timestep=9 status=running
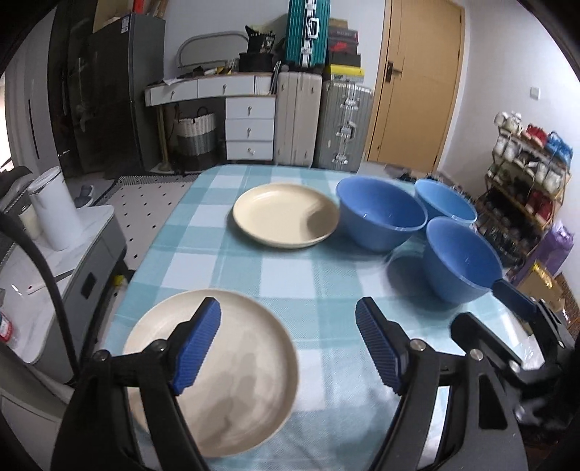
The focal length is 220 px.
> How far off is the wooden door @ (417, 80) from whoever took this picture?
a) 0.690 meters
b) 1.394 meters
b) 1.394 meters
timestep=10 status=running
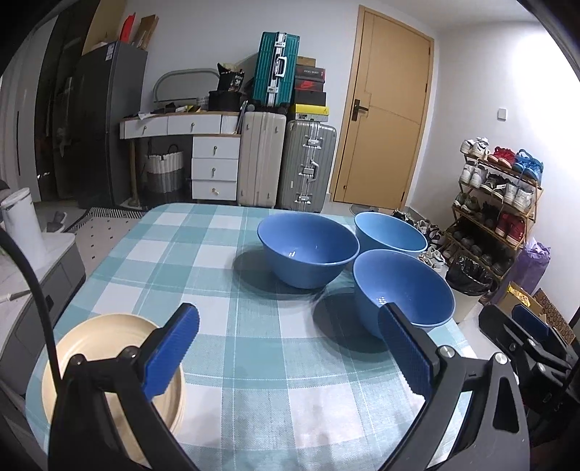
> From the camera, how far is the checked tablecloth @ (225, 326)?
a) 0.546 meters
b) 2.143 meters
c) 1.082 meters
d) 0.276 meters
d) 0.276 meters
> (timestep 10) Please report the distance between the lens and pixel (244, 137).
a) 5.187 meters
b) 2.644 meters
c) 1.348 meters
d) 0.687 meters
c) 1.348 meters
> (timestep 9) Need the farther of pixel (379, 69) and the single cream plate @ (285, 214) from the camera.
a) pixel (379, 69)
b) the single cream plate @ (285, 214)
a) pixel (379, 69)
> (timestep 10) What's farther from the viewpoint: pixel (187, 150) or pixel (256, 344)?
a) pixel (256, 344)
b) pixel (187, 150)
b) pixel (187, 150)
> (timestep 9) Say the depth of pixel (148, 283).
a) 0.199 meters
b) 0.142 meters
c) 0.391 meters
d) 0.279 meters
d) 0.279 meters
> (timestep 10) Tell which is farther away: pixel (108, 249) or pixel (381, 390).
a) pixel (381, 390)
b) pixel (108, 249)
b) pixel (108, 249)
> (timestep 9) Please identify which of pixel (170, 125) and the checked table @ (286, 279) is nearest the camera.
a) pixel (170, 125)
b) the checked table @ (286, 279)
b) the checked table @ (286, 279)
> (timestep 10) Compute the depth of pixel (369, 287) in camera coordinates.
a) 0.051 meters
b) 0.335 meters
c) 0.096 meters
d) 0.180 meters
b) 0.335 meters
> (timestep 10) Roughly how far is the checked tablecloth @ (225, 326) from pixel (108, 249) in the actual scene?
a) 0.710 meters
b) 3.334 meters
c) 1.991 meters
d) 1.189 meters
d) 1.189 meters
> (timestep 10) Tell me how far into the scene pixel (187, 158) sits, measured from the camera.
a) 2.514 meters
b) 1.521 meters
b) 1.521 meters
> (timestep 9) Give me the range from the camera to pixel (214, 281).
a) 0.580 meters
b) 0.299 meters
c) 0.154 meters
b) 0.299 meters
